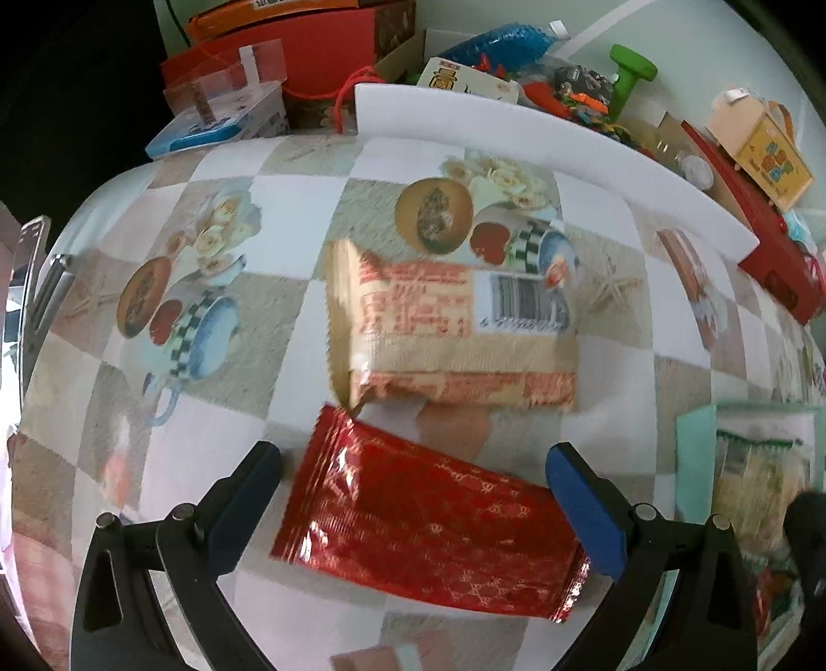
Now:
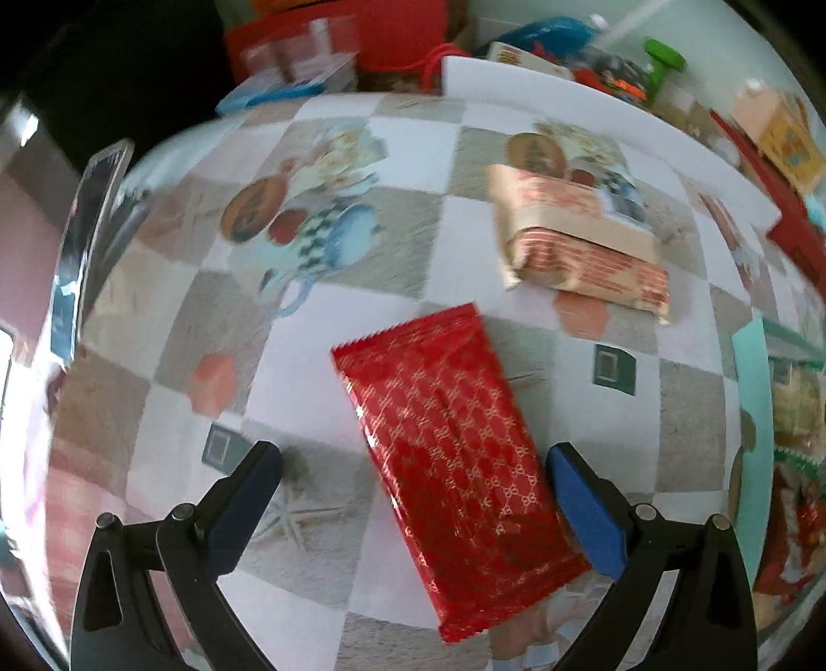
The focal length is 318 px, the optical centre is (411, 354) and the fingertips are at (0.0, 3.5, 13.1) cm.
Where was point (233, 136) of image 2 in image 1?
[139, 200]
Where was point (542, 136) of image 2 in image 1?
[449, 180]
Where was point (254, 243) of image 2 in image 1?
[139, 340]
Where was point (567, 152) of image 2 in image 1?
[478, 200]
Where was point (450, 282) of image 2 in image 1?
[297, 399]
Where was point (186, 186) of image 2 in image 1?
[93, 265]
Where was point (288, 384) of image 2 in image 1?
[164, 489]
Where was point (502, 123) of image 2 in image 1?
[402, 167]
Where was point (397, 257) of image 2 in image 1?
[250, 367]
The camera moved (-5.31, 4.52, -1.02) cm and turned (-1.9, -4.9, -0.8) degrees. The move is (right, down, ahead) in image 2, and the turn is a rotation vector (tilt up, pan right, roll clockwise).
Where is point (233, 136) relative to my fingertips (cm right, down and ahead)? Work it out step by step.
Match in image 1: (139, 200)
Lens distortion: too large to triangulate
Depth by eye ≈ 18.0 cm
Right of the camera ≈ -14.4 cm
Down from the camera ≈ -17.6 cm
Offset = (right, down, depth) - fingertips = (-14.4, -17.6, 18.0) - (0.0, 3.5, 13.1) = (-14.4, -21.1, 4.9) cm
If I closed now, would that point be between the fingertips? no
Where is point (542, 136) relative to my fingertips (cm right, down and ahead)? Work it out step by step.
Match in image 1: (449, 180)
Lens distortion: too large to triangulate
Depth by eye ≈ 16.6 cm
Right of the camera ≈ 9.0 cm
Down from the camera ≈ -15.0 cm
Offset = (right, down, depth) - fingertips = (9.0, -15.0, 16.6) - (0.0, 3.5, 13.1) = (9.0, -18.5, 3.5) cm
If I closed now, would that point be between the fingertips? no
